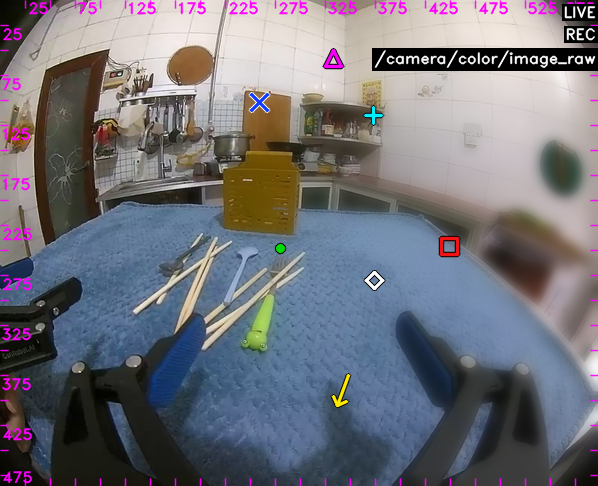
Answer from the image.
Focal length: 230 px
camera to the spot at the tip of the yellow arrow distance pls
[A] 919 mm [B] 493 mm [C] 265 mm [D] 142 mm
D
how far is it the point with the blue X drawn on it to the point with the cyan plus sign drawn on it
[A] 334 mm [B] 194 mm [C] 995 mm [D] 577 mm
C
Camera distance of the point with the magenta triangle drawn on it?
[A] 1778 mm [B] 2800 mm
A
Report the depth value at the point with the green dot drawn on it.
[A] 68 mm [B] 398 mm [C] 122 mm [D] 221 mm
B
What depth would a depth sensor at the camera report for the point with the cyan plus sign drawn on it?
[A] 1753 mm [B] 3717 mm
A
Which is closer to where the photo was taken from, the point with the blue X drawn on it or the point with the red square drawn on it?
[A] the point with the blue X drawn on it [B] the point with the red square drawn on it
B
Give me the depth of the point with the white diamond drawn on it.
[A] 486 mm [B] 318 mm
B
